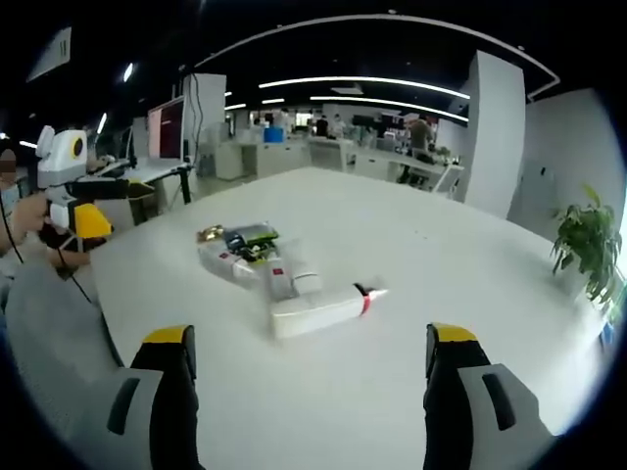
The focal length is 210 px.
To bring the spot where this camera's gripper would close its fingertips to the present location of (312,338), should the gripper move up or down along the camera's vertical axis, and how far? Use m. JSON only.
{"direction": "down", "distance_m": 0.074}

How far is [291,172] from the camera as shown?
1061 mm

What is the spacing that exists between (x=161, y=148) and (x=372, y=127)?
16.531ft

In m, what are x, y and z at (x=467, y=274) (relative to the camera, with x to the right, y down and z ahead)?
(0.345, 0.085, 0.352)

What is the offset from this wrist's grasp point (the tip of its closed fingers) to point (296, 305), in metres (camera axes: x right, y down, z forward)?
(-0.027, 0.028, 0.111)

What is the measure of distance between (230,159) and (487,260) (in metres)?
3.830

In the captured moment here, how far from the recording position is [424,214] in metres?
0.639

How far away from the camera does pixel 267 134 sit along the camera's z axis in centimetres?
290.8

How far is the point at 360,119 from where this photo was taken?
4.590m

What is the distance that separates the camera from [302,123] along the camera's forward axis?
15.745 ft

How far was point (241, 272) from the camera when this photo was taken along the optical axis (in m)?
0.317

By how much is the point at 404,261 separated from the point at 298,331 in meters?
0.270

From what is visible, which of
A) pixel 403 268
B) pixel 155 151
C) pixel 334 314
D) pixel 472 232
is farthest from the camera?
pixel 155 151

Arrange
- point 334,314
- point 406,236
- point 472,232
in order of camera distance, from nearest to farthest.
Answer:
1. point 334,314
2. point 406,236
3. point 472,232

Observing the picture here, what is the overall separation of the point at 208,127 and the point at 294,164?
258.4cm

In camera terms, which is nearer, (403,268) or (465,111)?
(403,268)

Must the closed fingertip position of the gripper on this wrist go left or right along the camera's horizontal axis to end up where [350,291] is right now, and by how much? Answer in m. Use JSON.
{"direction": "right", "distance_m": 0.042}

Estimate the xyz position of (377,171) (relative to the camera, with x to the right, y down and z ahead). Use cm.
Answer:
(77.8, -73.8, 222.2)

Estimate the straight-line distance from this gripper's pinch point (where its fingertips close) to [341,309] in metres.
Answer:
0.127

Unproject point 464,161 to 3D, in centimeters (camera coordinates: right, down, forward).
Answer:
(211.8, -102.6, 212.0)

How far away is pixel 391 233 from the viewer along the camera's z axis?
1.638 ft

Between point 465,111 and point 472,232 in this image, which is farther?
point 465,111

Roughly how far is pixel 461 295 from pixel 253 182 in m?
0.853

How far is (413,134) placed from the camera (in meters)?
3.464

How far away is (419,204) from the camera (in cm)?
74.7

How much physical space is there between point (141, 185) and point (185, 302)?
19.3 cm

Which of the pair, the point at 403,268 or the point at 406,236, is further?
the point at 406,236
